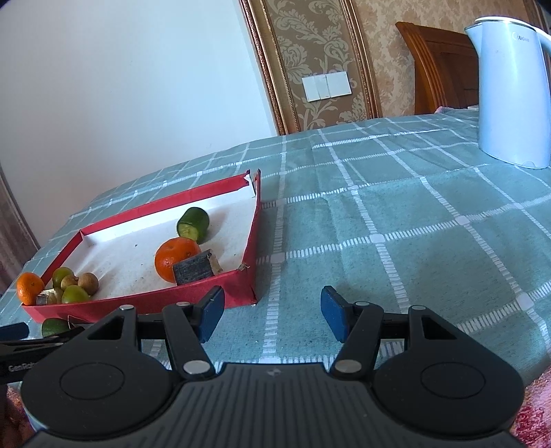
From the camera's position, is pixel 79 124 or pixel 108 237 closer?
pixel 108 237

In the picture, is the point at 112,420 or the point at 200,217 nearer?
the point at 112,420

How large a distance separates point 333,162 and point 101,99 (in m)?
0.872

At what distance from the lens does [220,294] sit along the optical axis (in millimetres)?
122

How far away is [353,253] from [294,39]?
81.3cm

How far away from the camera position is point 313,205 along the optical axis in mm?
286

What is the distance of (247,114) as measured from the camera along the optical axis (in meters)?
0.860

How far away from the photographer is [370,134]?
0.470m

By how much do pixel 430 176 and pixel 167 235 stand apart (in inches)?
13.42

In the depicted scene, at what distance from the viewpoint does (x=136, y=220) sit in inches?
13.60

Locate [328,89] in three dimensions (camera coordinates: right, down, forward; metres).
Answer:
(0.191, -0.490, 0.790)

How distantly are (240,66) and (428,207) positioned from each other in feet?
2.699

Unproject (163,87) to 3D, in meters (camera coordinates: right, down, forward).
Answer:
(-0.384, -0.499, 0.747)

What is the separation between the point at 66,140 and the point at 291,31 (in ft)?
3.033

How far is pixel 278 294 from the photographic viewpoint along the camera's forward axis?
0.186m

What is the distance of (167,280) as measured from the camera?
0.720 feet

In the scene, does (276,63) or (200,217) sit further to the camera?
(276,63)

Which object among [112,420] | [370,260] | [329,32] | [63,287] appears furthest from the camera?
[329,32]

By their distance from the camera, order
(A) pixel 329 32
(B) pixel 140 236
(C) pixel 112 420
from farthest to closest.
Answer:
(A) pixel 329 32 > (B) pixel 140 236 > (C) pixel 112 420

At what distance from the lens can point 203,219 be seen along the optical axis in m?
0.273

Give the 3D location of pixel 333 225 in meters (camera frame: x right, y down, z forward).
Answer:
(0.057, -0.004, 0.242)

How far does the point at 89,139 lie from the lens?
29.65 inches

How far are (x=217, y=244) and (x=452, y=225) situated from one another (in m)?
0.233
